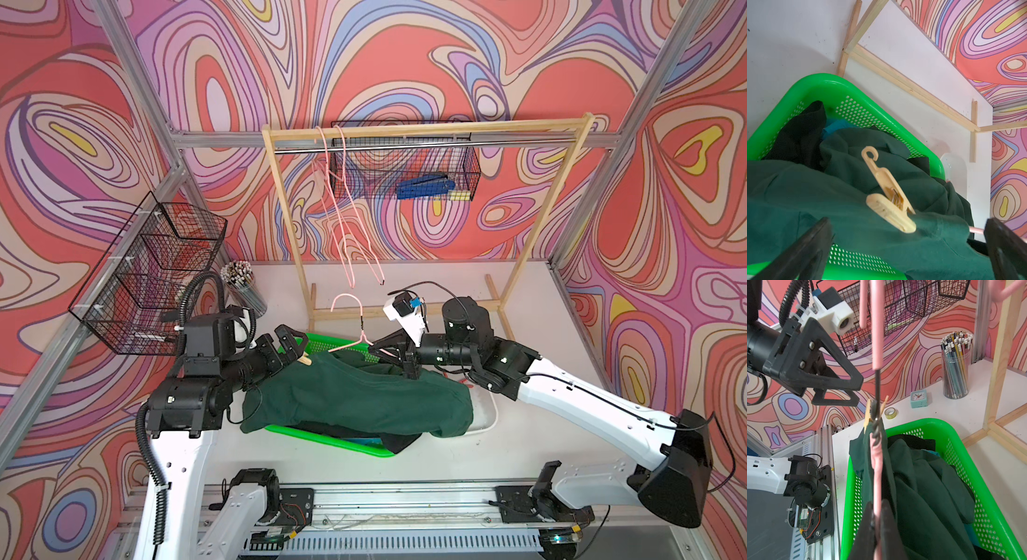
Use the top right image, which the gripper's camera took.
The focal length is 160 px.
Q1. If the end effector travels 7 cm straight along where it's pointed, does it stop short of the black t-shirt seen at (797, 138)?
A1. yep

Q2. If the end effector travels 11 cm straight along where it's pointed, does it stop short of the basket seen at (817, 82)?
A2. yep

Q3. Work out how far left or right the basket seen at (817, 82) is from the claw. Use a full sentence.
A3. The left-right offset of the basket seen at (817, 82) with respect to the end effector is 13.6 cm to the left.

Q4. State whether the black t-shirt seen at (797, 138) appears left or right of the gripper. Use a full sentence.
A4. The black t-shirt seen at (797, 138) lies to the gripper's left.

